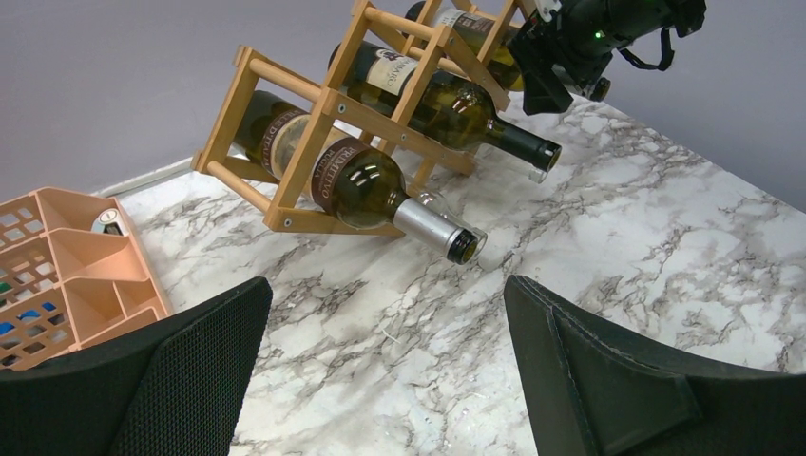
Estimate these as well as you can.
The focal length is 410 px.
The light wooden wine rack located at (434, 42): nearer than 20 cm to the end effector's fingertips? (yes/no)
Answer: no
